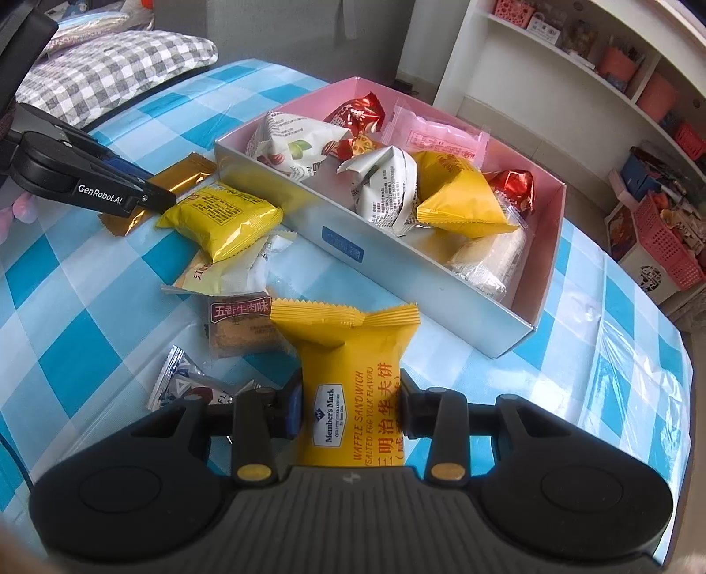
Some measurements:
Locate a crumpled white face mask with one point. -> I'd need a view that shows the crumpled white face mask, and this one doesn't.
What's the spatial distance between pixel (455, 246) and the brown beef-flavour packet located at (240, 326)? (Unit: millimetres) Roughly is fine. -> distance from pixel (455, 246) to the brown beef-flavour packet located at (240, 326) is roughly 165 mm
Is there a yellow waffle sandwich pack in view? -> yes
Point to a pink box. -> (553, 247)
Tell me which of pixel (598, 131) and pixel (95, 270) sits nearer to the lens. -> Of pixel (598, 131) and pixel (95, 270), nearest the camera position is pixel (95, 270).
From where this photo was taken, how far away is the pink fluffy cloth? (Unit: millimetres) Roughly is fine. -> I don't see a pink fluffy cloth.
